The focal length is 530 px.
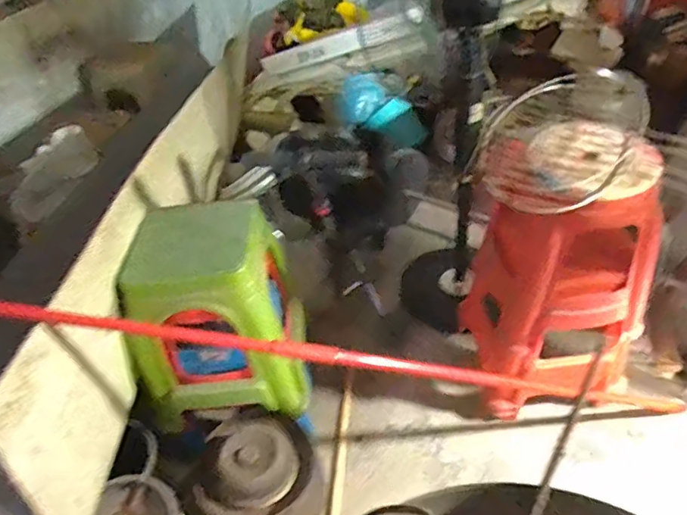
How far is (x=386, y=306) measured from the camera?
210.2cm

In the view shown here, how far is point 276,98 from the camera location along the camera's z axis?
2.479 meters

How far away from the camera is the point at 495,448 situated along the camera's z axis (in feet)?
4.977

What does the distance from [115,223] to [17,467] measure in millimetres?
497

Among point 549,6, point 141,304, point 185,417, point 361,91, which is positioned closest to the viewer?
point 141,304

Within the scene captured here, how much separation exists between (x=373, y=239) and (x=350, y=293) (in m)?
0.398

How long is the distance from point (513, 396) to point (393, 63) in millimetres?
1475

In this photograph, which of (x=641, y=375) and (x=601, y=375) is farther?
(x=641, y=375)

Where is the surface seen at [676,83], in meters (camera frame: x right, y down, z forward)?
(1.394, -0.729, 2.221)

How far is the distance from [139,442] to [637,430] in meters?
1.291

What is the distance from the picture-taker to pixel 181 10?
8.131 ft

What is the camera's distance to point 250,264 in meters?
1.173

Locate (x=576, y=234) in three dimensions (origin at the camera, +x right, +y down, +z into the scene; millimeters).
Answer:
(481, -48, 1095)

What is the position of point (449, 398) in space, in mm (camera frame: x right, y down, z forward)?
(309, 412, 1542)

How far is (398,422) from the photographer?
154.7cm

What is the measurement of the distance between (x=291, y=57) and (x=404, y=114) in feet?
1.885

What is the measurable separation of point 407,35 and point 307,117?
1.765 feet

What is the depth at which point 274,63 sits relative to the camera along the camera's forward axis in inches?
96.15

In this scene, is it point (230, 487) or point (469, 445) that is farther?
point (469, 445)

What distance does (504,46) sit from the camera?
2.279m

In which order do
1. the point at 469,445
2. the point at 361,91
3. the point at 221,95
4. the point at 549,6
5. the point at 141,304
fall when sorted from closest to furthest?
the point at 141,304, the point at 469,445, the point at 221,95, the point at 549,6, the point at 361,91

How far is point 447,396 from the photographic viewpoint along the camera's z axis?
1.542 meters
